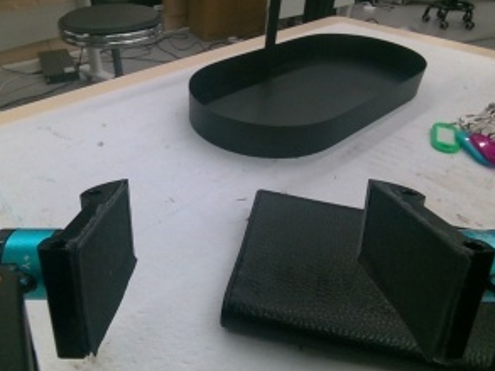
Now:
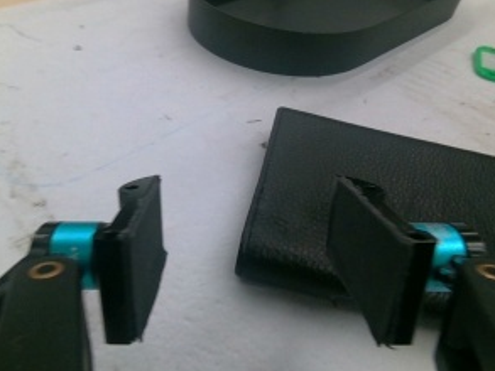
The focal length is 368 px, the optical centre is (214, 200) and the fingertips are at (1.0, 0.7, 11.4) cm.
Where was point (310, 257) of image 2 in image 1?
[276, 311]
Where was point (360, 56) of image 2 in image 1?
[333, 137]
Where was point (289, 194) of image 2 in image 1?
[263, 261]
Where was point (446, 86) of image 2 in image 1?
[406, 160]
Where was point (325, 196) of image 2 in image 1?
[291, 261]
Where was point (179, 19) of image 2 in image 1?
[183, 114]
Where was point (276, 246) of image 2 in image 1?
[250, 303]
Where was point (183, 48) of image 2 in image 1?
[185, 138]
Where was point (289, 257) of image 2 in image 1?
[260, 311]
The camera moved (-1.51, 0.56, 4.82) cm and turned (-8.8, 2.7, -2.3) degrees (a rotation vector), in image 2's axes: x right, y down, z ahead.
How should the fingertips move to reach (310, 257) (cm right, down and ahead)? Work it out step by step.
Same point in image 1: (276, 311)
Lens distortion: small
With the camera's turn undone = (276, 311) rotated by (8.8, -2.7, 2.3) degrees = (253, 253)
Parallax in x = 253 - 310 = -57 px
Pixels from centre = 253 - 214 = 39 px
Depth = (focal length * move right - pixels from centre * move ahead) / parallax = (368 * (-1.51) - 39 * 4.82) / (-57) = (-555.68 - 187.98) / (-57) = -743.66 / (-57) = 13.0 cm
Right of the camera = (x - centre x) * depth / focal length = (310 - 214) * 13.0 / 368 = 3.4 cm
Down from the camera = (y - centre y) * depth / focal length = (257 - 200) * 13.0 / 368 = 2.0 cm
Offset = (right, down, depth) - fingertips = (3.4, 2.0, 13.0) - (1.0, 0.7, 11.4) = (2.4, 1.3, 1.6) cm
Would the fingertips close on that exact spot? maybe
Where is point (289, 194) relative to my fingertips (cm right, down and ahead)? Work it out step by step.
Same point in image 1: (263, 261)
Lens distortion: small
With the camera's turn undone = (263, 261) rotated by (8.8, -2.7, 2.3) degrees = (244, 205)
Parallax in x = 244 - 289 = -45 px
Pixels from centre = 244 - 214 = 30 px
Depth = (focal length * move right - pixels from centre * move ahead) / parallax = (368 * (-1.51) - 30 * 4.82) / (-45) = (-555.68 - 144.6) / (-45) = -700.28 / (-45) = 15.6 cm
Right of the camera = (x - centre x) * depth / focal length = (289 - 214) * 15.6 / 368 = 3.2 cm
Down from the camera = (y - centre y) * depth / focal length = (194 - 200) * 15.6 / 368 = -0.3 cm
Offset = (right, down, depth) - fingertips = (3.2, -0.3, 15.6) - (1.0, 0.7, 11.4) = (2.2, -1.0, 4.2) cm
Would the fingertips close on that exact spot? no
